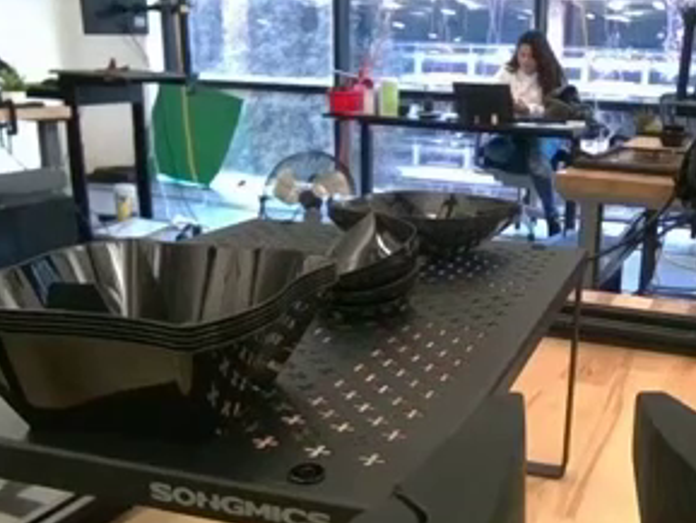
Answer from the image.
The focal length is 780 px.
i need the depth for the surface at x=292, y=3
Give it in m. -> Roughly 5.068 m.
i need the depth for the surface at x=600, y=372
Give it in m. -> Roughly 0.669 m.
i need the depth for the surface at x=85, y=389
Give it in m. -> Roughly 0.236 m.
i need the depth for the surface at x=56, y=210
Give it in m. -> Roughly 3.751 m.
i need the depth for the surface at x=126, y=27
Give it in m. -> Roughly 4.270 m.
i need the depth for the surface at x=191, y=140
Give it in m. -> Roughly 5.228 m.
